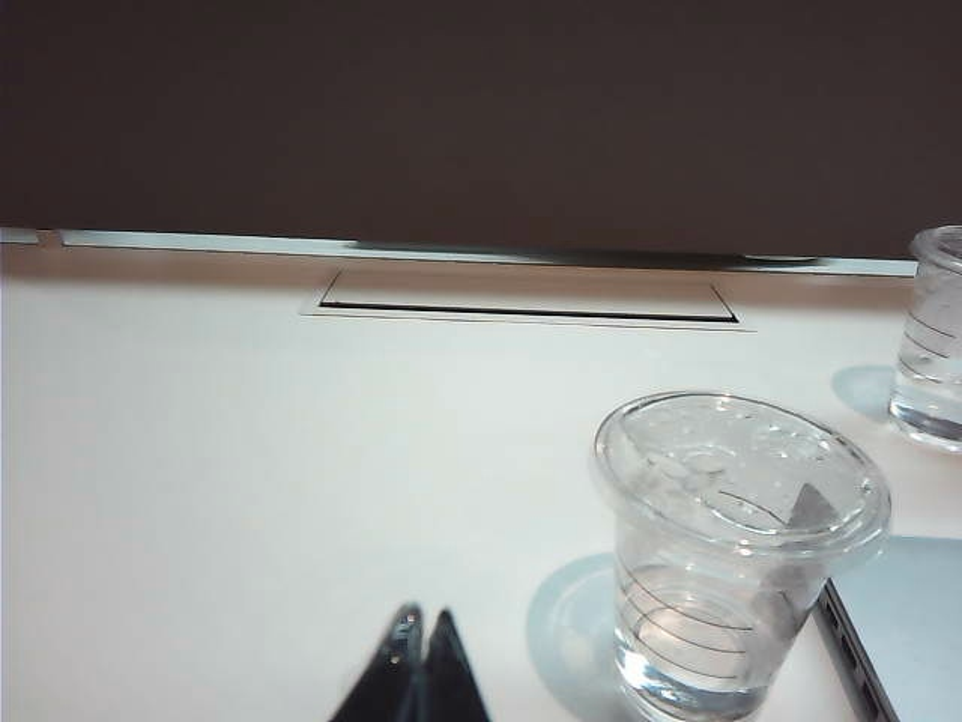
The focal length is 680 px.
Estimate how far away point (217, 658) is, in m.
0.295
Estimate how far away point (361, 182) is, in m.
0.736
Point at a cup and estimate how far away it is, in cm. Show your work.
Position in the image: (926, 391)
Opposite edges: (925, 230), (925, 442)
Size in the image = 442 − 230 = 212 px
Actual size ≈ 13.9 cm
Distance = focal length × actual size / size in the image = 680 × 13.9 / 212 = 44.6 cm
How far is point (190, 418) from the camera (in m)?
0.470
